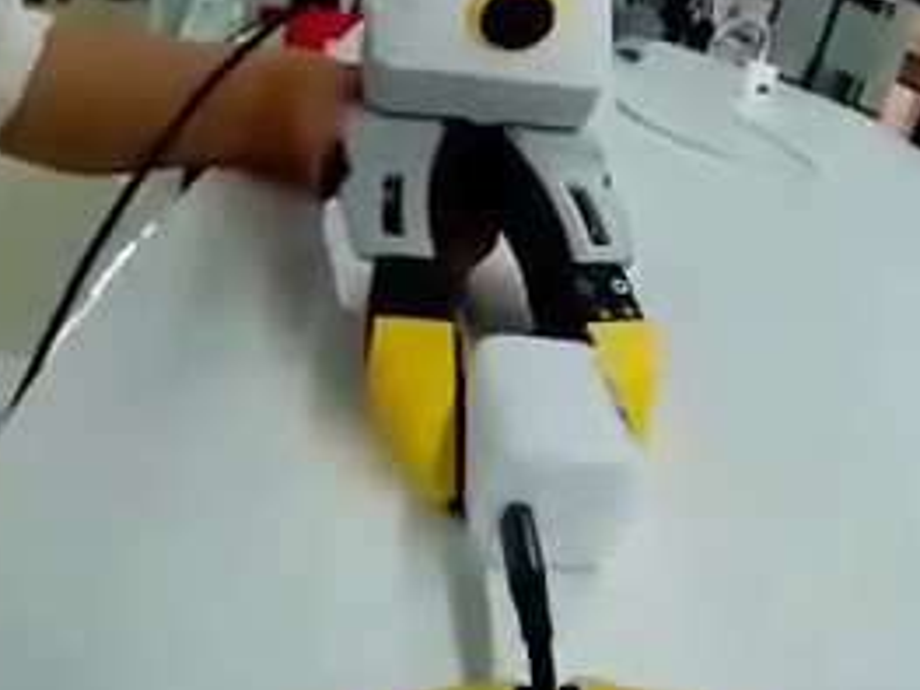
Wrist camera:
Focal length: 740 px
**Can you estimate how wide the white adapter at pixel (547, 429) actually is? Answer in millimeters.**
37 millimeters, roughly.

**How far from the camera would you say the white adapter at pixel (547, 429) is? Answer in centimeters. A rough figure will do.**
Approximately 16 centimeters.

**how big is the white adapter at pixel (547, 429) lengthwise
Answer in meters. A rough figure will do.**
Best guess, 0.05 meters.

